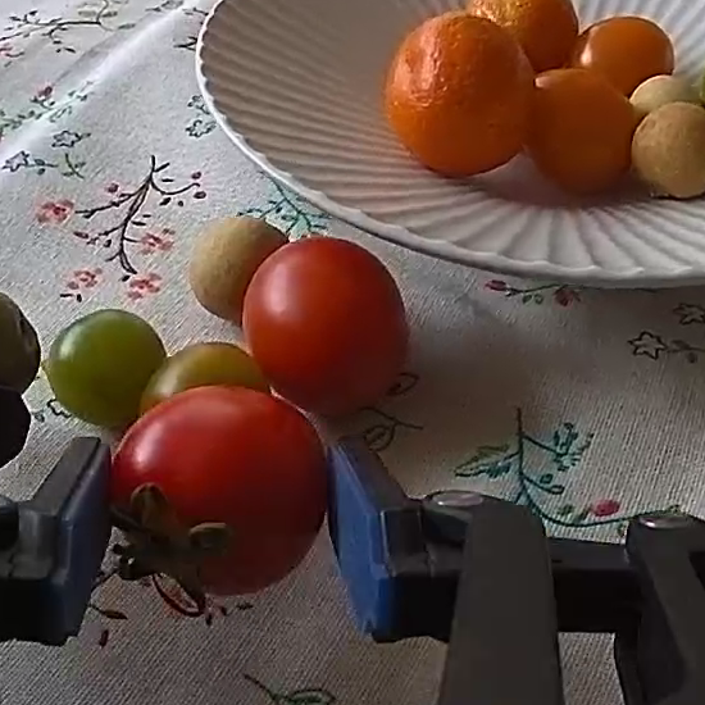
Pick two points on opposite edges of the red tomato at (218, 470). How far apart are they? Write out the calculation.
Physical size ≈ 3.1 cm
Endpoints: (218, 386), (218, 594)
Size in pixels = 594 − 386 = 208 px
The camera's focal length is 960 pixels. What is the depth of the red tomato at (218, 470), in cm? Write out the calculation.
Distance = focal length × physical size ÷ size in pixels = 960 × 3.1 ÷ 208 = 14.3 cm
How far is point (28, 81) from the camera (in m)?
0.35
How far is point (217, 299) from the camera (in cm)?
22.9
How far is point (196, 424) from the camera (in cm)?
13.6
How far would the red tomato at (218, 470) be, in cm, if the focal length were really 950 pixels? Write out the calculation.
Distance = focal length × physical size ÷ size in pixels = 950 × 3.1 ÷ 208 = 14.2 cm
